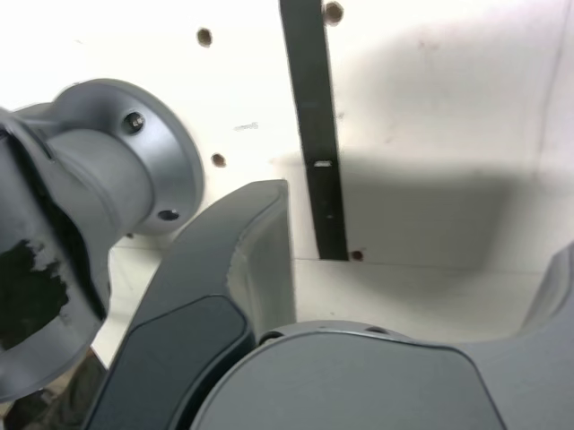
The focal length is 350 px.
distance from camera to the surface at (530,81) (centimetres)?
Around 14.5 centimetres
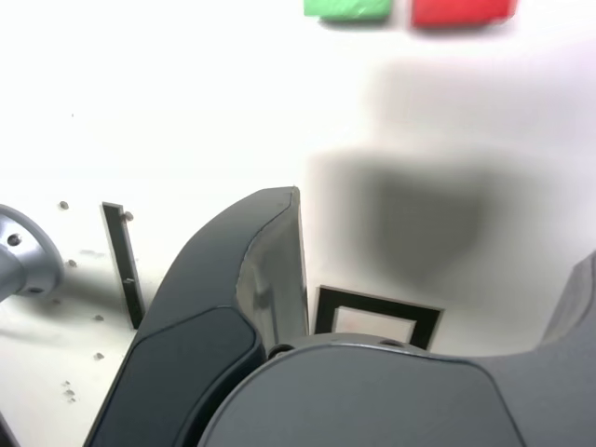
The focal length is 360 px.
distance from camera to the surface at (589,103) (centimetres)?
Around 19.1 centimetres
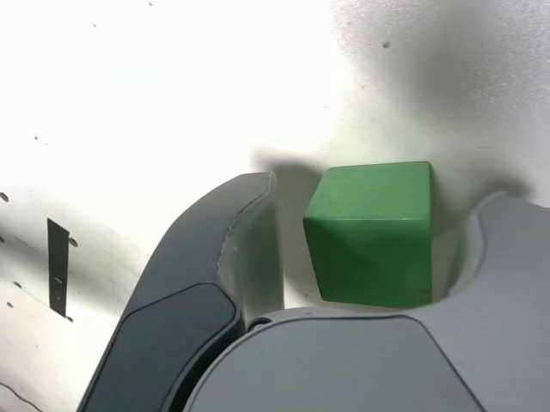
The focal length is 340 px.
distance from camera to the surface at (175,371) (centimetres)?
Around 6.0 centimetres
